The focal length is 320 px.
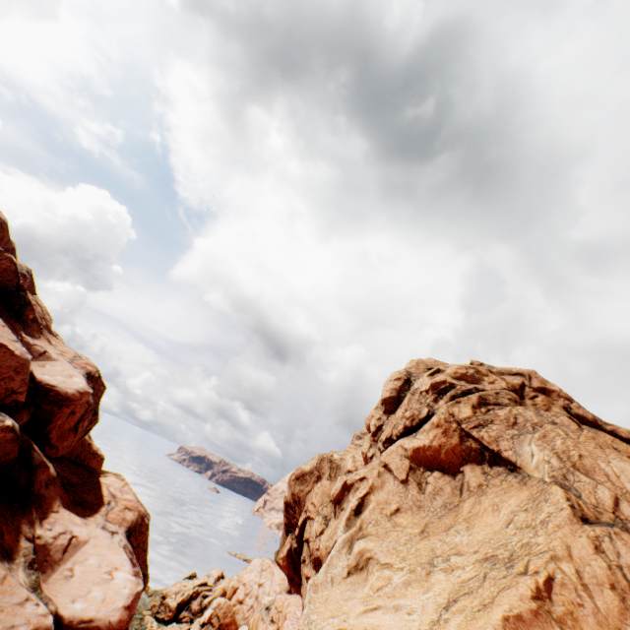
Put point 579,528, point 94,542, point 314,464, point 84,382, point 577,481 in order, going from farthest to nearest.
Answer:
point 314,464 > point 84,382 > point 94,542 > point 577,481 > point 579,528

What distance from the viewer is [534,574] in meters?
13.0

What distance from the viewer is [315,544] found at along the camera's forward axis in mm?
20750

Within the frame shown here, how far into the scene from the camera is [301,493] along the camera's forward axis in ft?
120

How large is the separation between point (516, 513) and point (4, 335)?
3314 centimetres

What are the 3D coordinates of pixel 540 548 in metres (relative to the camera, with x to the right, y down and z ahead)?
(10.10, 10.45, 14.09)

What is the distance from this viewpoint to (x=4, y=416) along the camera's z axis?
17.9 m

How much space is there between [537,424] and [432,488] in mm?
8774

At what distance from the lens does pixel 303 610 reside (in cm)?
1465

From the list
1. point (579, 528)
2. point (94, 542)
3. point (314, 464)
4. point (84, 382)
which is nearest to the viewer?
point (579, 528)

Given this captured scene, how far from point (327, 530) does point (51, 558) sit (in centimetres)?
1588

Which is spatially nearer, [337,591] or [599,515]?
[337,591]

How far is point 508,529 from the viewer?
51.3 ft

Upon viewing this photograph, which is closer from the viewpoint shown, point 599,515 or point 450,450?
point 599,515

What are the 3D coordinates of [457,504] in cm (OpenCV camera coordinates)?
(840, 1119, 1859)

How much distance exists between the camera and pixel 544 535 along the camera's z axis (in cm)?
1470

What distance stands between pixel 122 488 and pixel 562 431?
34.3 meters

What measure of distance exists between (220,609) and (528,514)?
135ft

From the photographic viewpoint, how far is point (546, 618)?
39.2 feet

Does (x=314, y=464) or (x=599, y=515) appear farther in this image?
(x=314, y=464)

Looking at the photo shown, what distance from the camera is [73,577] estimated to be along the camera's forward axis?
1770 centimetres

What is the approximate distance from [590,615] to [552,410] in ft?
58.7

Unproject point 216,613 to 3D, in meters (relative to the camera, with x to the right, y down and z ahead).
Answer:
(-12.04, 36.37, 38.34)
